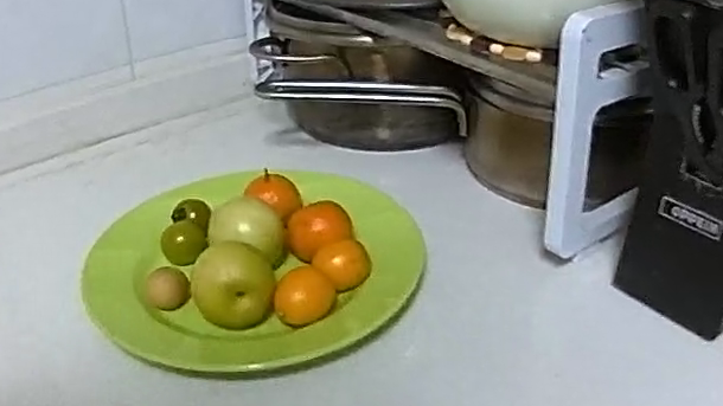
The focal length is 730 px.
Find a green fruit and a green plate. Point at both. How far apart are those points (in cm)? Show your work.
Green fruit: pixel (232, 288), depth ≈ 40.8 cm
Green plate: pixel (179, 341), depth ≈ 40.8 cm
Difference in the image plane ≈ 4.4 cm
Depth difference = 40.8 - 40.8 = 0.0 cm
Total distance = sqrt(difference in the image plane^2 + depth difference^2) = sqrt(4.4^2 + 0.0^2) = 4.4 cm
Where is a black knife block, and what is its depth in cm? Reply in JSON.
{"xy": [706, 250], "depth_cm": 38.7}
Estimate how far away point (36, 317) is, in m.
0.448
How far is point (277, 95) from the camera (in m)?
0.564
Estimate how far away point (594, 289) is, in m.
0.454
